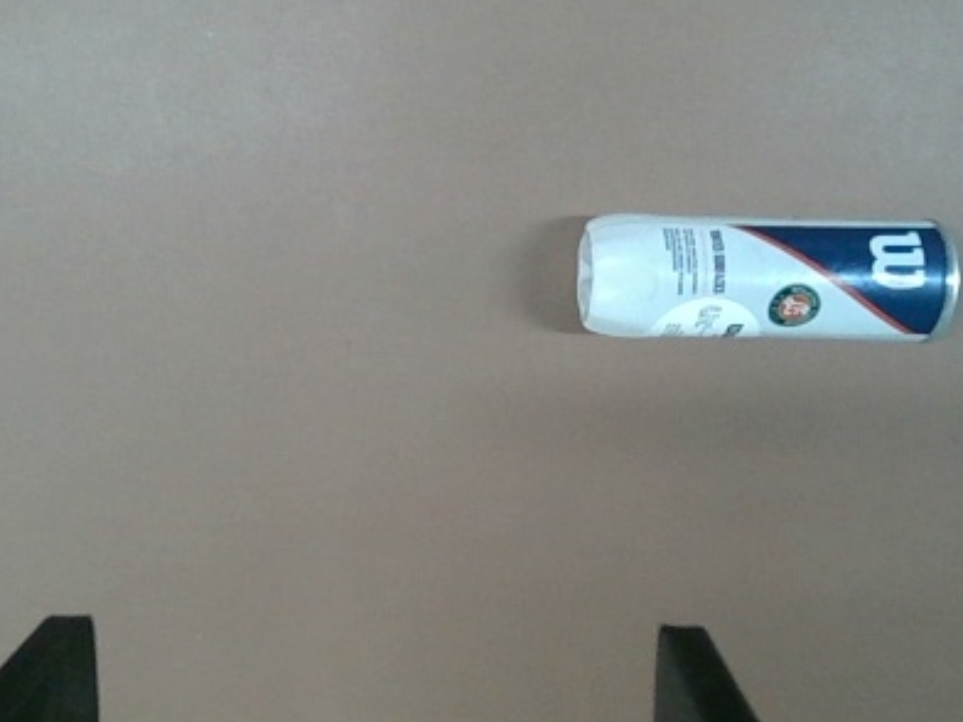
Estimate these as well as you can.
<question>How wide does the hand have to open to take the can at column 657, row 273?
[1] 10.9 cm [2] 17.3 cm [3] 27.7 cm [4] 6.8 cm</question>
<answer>[4]</answer>
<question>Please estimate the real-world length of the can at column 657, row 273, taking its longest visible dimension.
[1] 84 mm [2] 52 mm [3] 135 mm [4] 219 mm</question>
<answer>[4]</answer>
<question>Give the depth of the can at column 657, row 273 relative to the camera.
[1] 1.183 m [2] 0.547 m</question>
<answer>[2]</answer>
